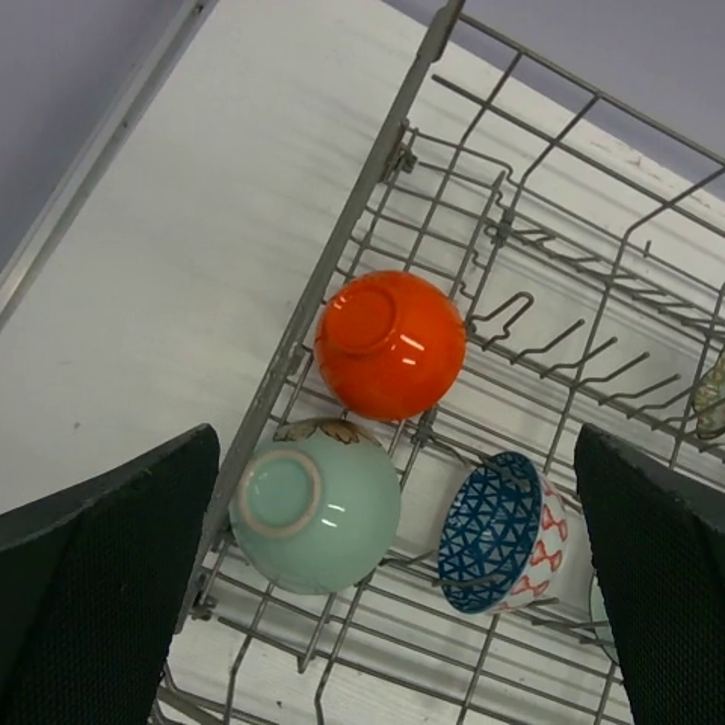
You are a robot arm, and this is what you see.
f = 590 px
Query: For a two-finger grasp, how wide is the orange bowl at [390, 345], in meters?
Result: I'd estimate 0.102 meters.
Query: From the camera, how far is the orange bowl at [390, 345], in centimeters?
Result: The depth is 37.8 centimeters.
